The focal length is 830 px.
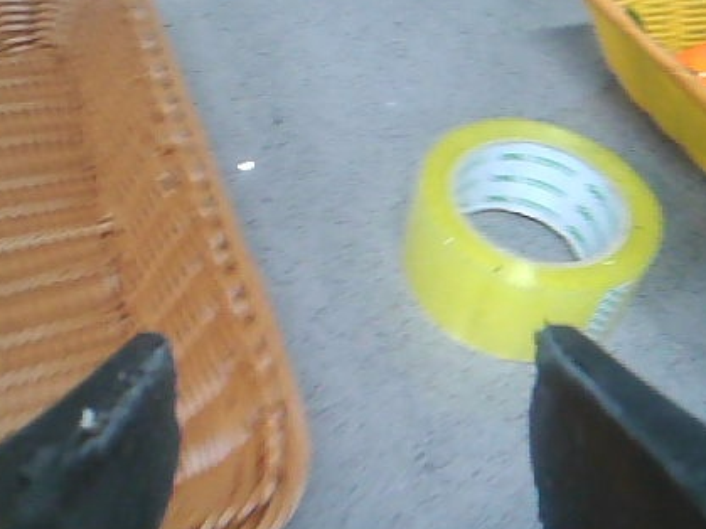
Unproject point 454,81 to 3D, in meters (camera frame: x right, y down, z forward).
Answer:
(0.062, -0.111, 0.499)

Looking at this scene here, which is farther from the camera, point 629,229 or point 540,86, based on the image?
point 540,86

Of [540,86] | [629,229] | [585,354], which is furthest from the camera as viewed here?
[540,86]

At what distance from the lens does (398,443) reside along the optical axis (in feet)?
1.106

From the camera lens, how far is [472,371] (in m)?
0.367

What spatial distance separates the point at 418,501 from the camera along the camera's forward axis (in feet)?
1.060

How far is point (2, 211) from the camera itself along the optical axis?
36.0 cm

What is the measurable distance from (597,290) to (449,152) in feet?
0.318

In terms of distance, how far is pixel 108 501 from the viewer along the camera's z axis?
8.6 centimetres

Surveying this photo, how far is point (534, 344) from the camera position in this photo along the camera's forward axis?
1.201 feet

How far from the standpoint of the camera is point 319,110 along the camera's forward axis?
46.1cm

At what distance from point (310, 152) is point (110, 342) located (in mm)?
158

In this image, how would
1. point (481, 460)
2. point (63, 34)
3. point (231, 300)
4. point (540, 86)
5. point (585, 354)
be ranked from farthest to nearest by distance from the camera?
point (540, 86), point (63, 34), point (481, 460), point (231, 300), point (585, 354)

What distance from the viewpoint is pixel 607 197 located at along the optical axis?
390mm

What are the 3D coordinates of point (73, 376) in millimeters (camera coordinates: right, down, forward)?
(-105, 42, 319)

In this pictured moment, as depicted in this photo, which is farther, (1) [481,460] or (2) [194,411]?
(1) [481,460]

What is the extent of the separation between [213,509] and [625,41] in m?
0.353

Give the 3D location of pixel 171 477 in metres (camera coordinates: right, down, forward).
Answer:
(-0.024, 0.027, 0.111)

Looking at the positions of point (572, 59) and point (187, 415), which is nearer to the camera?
point (187, 415)

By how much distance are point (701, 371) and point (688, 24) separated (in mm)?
256

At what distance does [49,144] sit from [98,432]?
334 mm

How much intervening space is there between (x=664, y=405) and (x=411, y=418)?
0.258 meters

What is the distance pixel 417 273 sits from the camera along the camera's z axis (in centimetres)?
38.2
